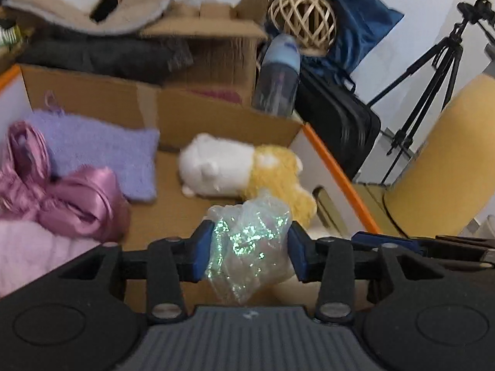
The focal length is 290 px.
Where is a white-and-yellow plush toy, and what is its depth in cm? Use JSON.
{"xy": [213, 166], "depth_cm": 24.9}
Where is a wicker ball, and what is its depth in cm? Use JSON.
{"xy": [299, 11], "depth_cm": 66.2}
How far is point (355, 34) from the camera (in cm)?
65.9
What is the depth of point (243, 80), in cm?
45.2
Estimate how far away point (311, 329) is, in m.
0.05
